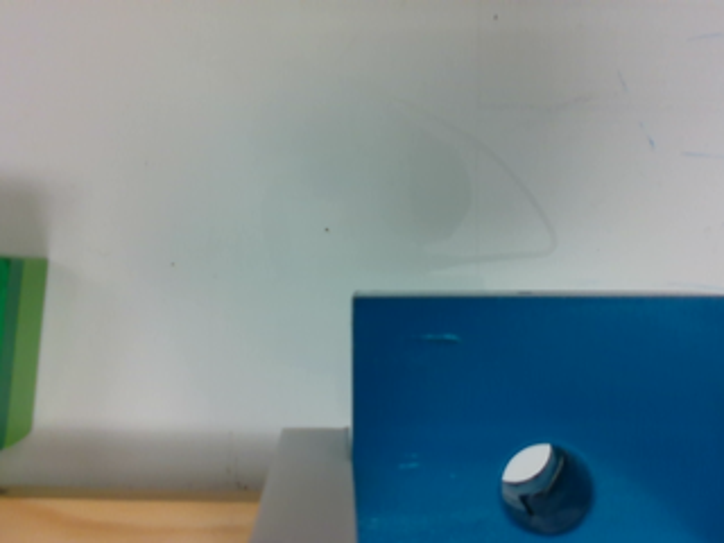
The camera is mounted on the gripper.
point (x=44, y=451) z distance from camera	231 mm
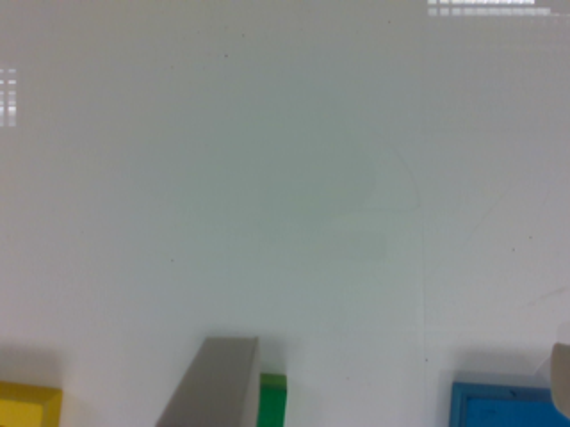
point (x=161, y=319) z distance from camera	362 mm
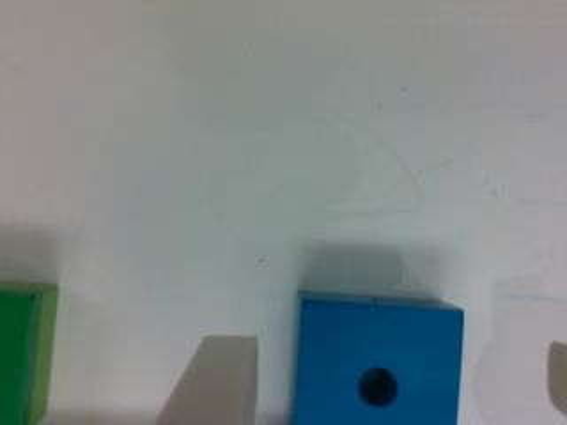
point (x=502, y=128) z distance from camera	246 mm
